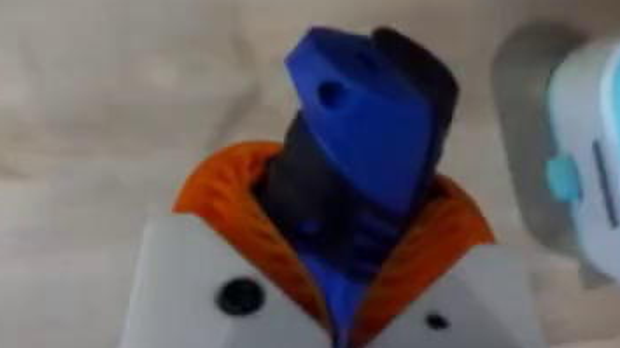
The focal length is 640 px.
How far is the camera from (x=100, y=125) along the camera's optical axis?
0.38m

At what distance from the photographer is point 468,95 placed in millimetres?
373

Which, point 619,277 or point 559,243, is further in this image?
point 559,243

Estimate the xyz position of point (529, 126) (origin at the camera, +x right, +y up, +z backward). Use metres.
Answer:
(0.130, 0.028, -0.375)

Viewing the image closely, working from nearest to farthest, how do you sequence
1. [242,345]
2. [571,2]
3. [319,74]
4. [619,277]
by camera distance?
[242,345]
[319,74]
[619,277]
[571,2]

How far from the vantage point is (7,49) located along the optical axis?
0.37m

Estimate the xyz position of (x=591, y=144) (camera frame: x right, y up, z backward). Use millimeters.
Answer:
(139, 15, -312)

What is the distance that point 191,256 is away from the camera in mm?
148

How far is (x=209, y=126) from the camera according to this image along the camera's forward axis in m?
0.38

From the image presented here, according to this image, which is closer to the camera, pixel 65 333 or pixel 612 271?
pixel 612 271

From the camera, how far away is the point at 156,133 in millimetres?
377

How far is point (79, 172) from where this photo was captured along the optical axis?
0.38 metres

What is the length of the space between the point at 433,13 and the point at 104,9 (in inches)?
7.51

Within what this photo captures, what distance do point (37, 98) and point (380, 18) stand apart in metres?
0.20

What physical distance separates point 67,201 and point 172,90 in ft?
0.29

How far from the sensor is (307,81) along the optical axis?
16.6cm

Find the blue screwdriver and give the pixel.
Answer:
[370, 114]

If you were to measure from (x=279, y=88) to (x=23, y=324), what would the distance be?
205mm
